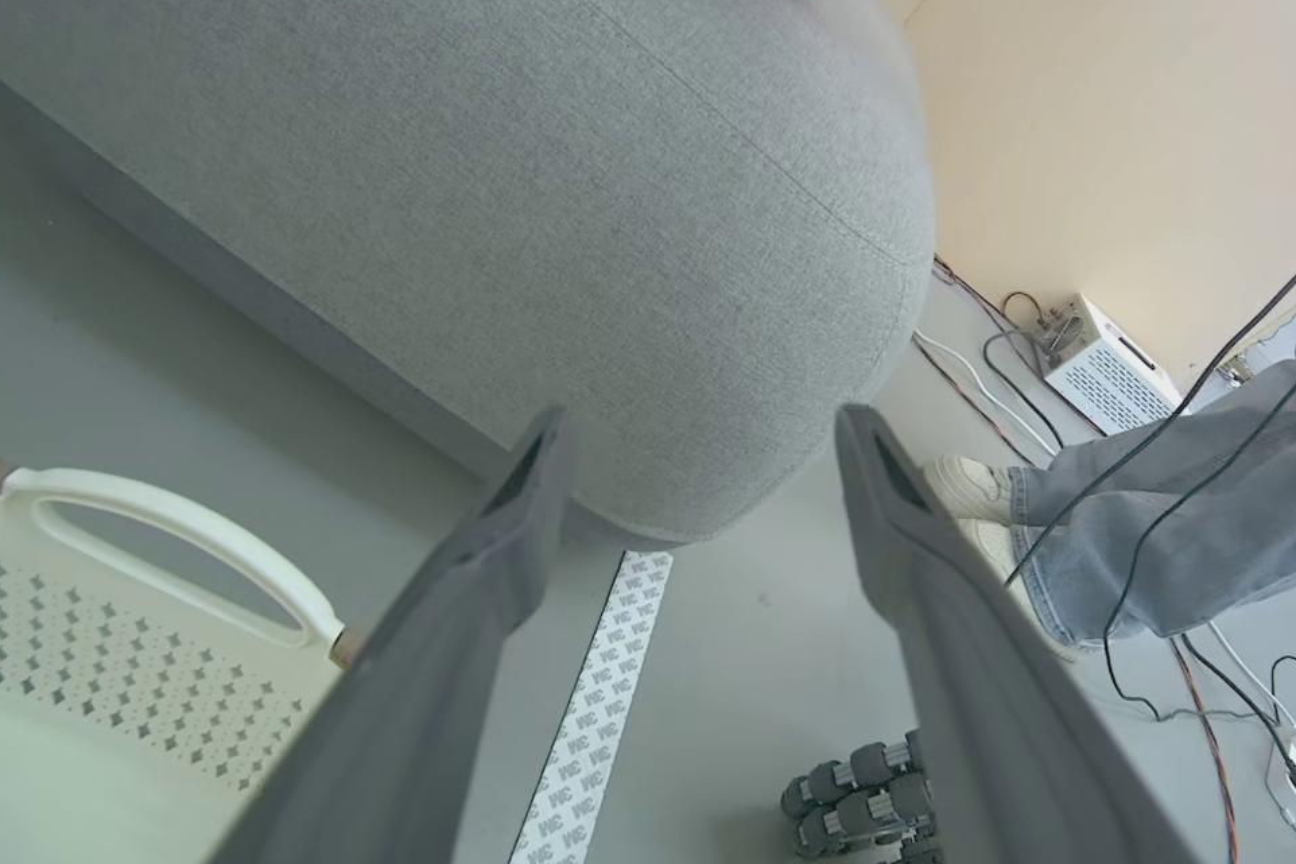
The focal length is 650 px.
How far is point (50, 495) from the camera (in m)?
0.214
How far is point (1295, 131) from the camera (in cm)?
128.0
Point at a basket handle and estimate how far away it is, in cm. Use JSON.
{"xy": [34, 488], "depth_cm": 20.9}
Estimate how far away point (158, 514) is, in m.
0.219
